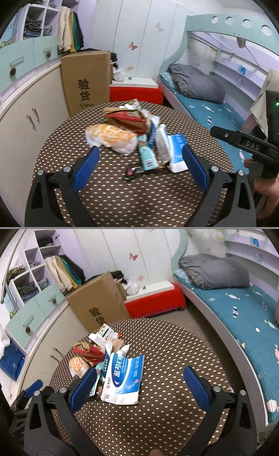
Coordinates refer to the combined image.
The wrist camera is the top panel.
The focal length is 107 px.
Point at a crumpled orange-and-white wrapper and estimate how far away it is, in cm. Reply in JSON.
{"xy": [111, 138], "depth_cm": 22.1}
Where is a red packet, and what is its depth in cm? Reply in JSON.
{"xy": [129, 120], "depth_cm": 24.0}
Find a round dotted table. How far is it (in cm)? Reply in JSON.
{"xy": [122, 201], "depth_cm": 15.2}
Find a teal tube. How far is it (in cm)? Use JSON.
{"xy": [147, 155], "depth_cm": 21.8}
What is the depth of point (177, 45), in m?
1.368
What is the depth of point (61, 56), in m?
0.745
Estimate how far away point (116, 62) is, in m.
1.418
